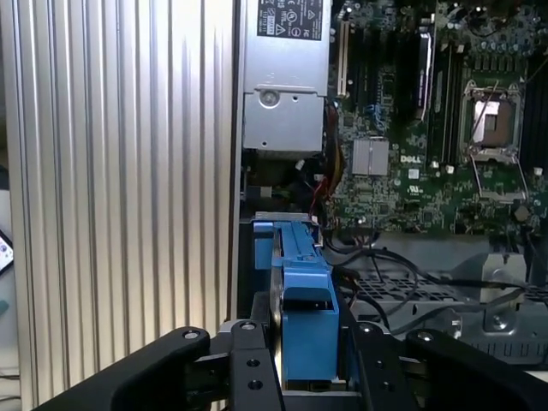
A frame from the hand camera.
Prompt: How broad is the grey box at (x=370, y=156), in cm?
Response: 4.4 centimeters

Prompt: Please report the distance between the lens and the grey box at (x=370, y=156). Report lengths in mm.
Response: 409 millimeters

